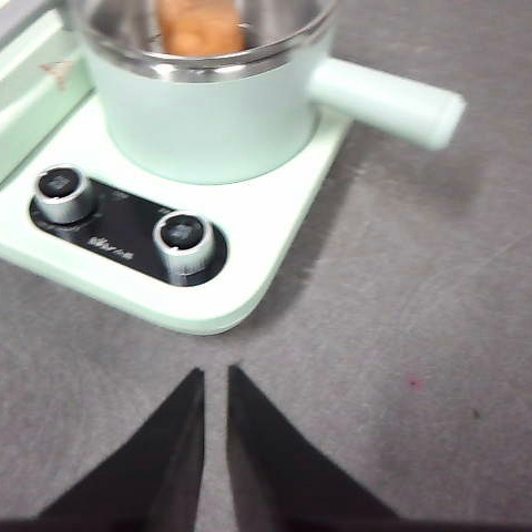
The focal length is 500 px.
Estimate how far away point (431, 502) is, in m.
0.268
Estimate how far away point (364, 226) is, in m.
0.372
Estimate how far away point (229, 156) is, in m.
0.307
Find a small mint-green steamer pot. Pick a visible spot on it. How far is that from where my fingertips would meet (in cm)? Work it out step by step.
Where the fingertips would meet: pixel (217, 384), depth ≈ 12.3 cm
Small mint-green steamer pot: pixel (223, 119), depth ≈ 28.2 cm
Ahead = object depth - fingertip depth = 28.2 - 12.3 = 15.9 cm
Right of the fingertips ≈ 0.4 cm
Down from the fingertips ≈ -11.2 cm
Distance = √(ahead² + right² + down²) = √(15.9² + 0.4² + (-11.2)²) = 19.5 cm
